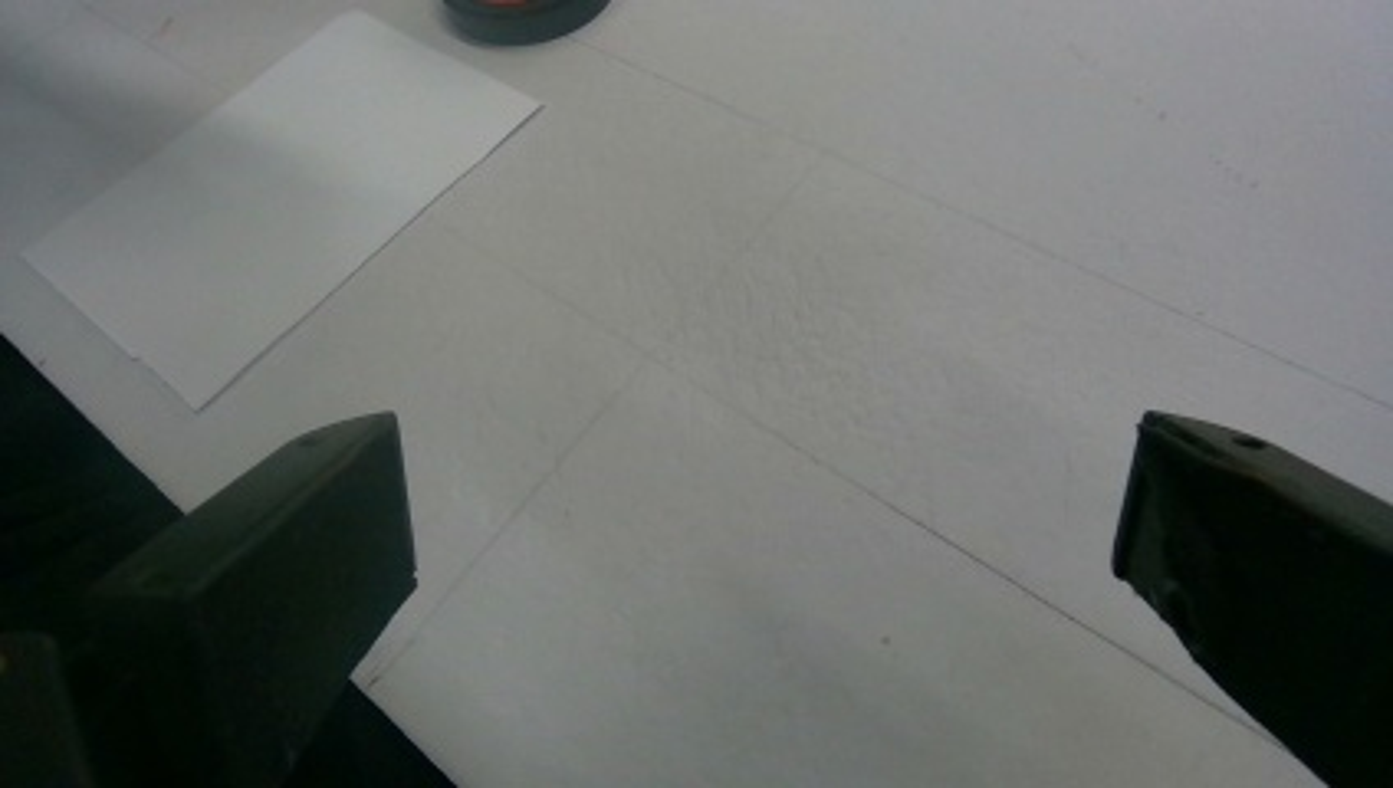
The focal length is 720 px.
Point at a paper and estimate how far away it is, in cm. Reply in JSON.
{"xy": [225, 238], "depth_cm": 23.3}
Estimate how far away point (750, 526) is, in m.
0.176
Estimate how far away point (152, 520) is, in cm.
20.0
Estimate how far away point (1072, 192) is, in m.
0.215
